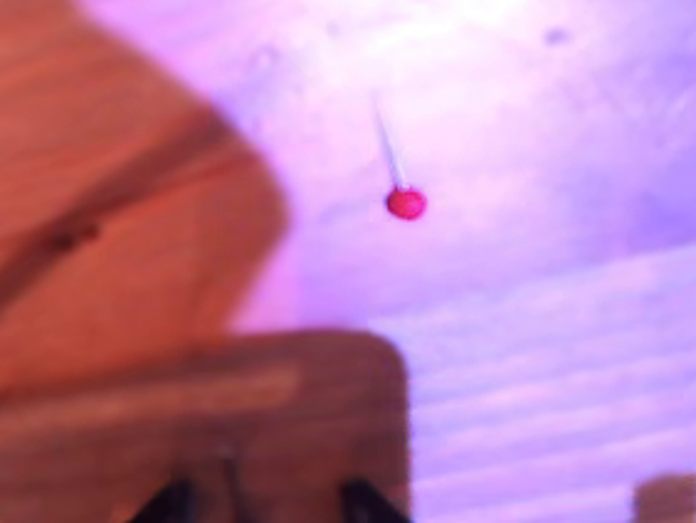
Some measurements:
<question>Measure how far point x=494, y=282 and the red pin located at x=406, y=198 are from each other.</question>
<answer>1.5 centimeters</answer>
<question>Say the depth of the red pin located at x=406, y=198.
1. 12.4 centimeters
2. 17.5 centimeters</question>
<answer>1</answer>
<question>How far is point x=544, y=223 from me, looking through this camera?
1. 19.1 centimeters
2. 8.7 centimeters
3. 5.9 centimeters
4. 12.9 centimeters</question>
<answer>4</answer>
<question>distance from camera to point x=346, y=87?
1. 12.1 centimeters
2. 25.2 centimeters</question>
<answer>1</answer>
